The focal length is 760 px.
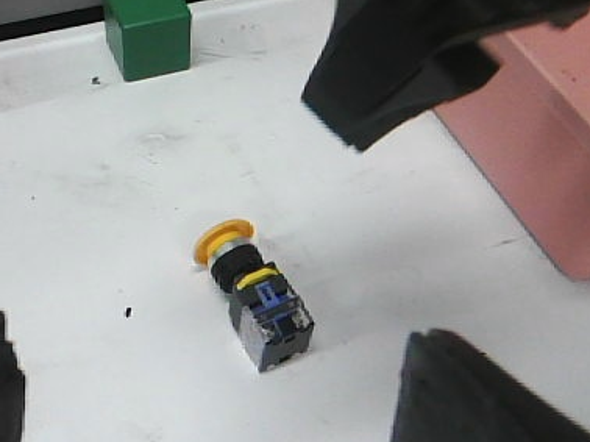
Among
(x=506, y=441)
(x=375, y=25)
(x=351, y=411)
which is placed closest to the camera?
(x=506, y=441)

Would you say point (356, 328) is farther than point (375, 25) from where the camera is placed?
Yes

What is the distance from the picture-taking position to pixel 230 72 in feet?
1.751

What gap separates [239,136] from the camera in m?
0.499

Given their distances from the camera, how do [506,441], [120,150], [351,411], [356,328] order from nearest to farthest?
1. [506,441]
2. [351,411]
3. [356,328]
4. [120,150]

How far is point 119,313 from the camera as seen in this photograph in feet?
1.338

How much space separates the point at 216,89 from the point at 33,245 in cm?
17.1

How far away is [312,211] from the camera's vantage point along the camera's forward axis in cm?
47.0

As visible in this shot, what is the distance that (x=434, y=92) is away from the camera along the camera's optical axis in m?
0.244

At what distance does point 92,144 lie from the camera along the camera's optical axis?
47.8cm

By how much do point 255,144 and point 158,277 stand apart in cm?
12.0

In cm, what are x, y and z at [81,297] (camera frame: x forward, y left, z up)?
(41.0, 11.6, -4.2)

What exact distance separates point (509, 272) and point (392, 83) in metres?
0.251

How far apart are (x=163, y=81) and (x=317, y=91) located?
280mm

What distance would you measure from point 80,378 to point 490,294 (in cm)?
23.2

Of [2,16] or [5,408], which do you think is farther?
[2,16]

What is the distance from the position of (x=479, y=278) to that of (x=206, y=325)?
0.161m

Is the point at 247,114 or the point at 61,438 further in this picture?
the point at 247,114

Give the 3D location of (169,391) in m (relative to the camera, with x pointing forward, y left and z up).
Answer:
(0.385, 0.063, -0.086)

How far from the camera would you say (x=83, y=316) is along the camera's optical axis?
403 mm

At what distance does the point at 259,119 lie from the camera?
1.677 ft

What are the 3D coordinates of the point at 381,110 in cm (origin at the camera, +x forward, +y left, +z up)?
(25.2, -2.8, 3.6)

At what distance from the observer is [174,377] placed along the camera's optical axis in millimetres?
390
